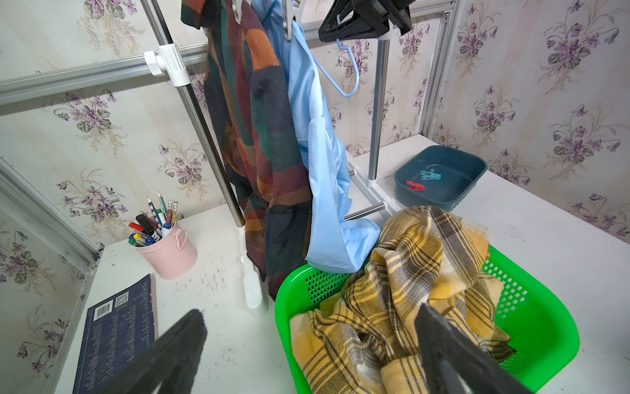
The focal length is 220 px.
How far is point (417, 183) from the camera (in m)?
0.658
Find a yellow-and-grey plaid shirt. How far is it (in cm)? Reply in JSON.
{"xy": [409, 279], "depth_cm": 32.6}
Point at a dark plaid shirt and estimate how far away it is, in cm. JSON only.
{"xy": [262, 119], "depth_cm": 22.7}
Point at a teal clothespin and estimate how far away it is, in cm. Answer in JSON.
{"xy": [430, 175], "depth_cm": 66.9}
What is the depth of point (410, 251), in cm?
35.1
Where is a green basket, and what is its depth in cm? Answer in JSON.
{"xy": [545, 341], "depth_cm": 29.5}
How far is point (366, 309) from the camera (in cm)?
33.1
